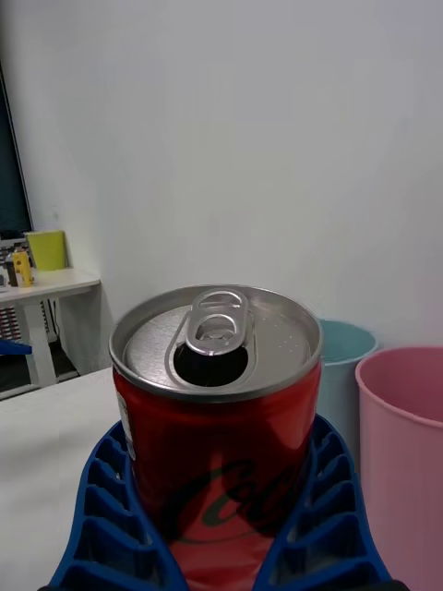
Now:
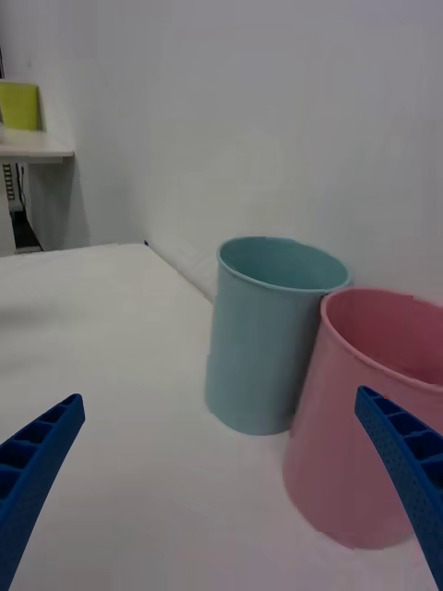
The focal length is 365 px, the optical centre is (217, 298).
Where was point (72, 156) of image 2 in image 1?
[98, 283]
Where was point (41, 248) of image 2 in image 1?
[77, 372]
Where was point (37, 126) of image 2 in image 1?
[65, 264]
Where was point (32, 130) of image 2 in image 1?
[61, 269]
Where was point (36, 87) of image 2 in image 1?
[62, 232]
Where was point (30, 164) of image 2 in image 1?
[61, 298]
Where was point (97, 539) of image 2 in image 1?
out of view
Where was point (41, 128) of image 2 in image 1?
[69, 266]
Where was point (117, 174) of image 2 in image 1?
[142, 291]
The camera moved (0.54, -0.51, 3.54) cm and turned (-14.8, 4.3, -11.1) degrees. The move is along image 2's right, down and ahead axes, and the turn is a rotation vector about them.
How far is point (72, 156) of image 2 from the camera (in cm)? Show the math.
Same point in image 1: (98, 283)
Lens distortion: small
Without the rotation = (98, 283) rotated by (14.8, -4.3, 11.1) degrees = (75, 156)
Disparity in x = 75 - 72 = 3 px, too small to triangulate
Depth by eye ≈ 152.6 cm
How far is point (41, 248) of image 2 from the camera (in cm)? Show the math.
Same point in image 1: (77, 372)
Lens distortion: small
Without the rotation = (77, 372) rotated by (14.8, -4.3, 11.1) degrees = (43, 246)
Disparity in x = 43 - 41 = 2 px, too small to triangulate
Depth by eye ≈ 259.9 cm
